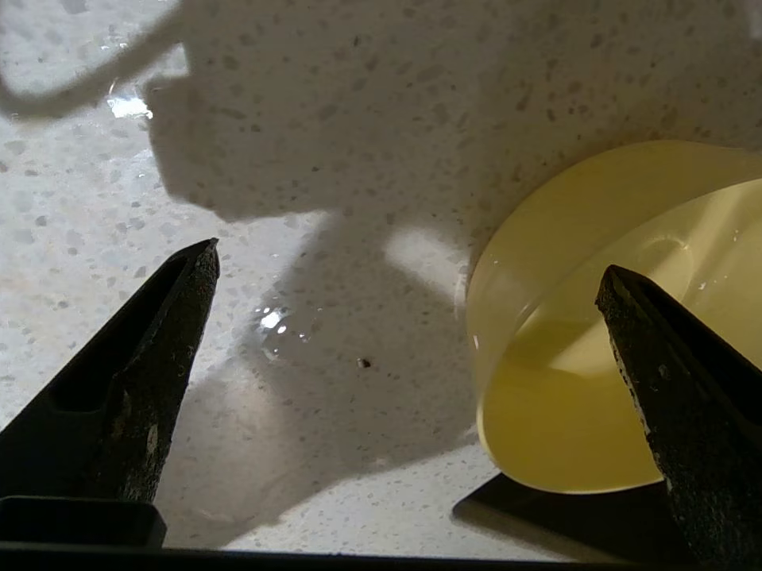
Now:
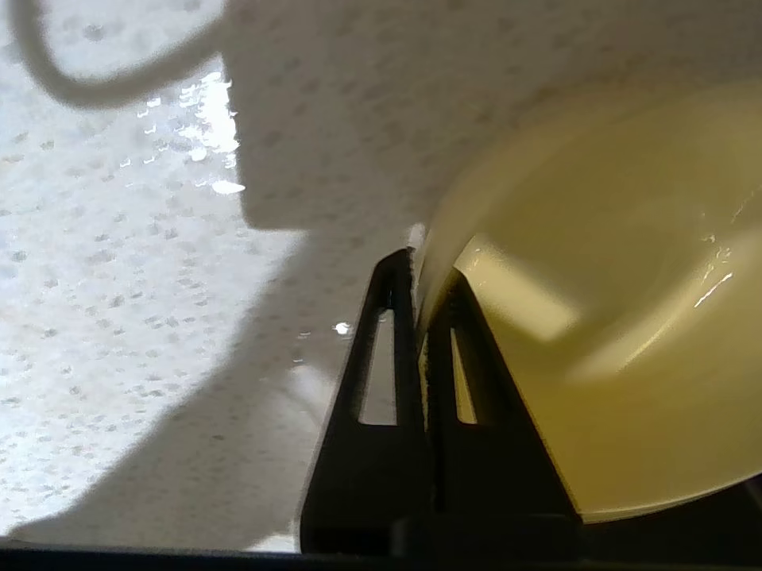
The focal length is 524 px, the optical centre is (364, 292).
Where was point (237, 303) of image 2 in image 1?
[263, 276]
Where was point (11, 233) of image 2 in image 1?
[36, 196]
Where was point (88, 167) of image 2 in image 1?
[133, 129]
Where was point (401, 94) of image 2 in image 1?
[448, 78]
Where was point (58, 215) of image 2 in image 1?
[92, 179]
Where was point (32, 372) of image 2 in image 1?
[33, 346]
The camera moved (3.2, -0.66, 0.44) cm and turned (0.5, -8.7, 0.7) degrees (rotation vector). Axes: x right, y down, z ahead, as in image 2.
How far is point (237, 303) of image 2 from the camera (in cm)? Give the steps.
Match in image 1: (263, 276)
Lens distortion: small
With the camera's turn undone = (263, 276) rotated by (-0.5, 8.7, -0.7) degrees = (344, 282)
Parallax in x = 344 − 237 = 107 px
Pixels from centre = 344 − 364 = -20 px
Depth = (focal length × move right − pixels from centre × move ahead) ÷ parallax = (524 × 3.2 − (-20) × 0.44) ÷ 107 = (1676.8 − (-8.8)) ÷ 107 = 1685.6 ÷ 107 = 15.8 cm
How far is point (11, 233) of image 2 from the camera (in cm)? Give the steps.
Match in image 1: (36, 196)
Lens distortion: small
With the camera's turn undone = (36, 196) rotated by (-0.5, 8.7, -0.7) degrees = (137, 211)
Parallax in x = 137 − 11 = 126 px
Pixels from centre = 137 − 364 = -227 px
Depth = (focal length × move right − pixels from centre × move ahead) ÷ parallax = (524 × 3.2 − (-227) × 0.44) ÷ 126 = (1676.8 − (-99.88)) ÷ 126 = 1776.68 ÷ 126 = 14.1 cm
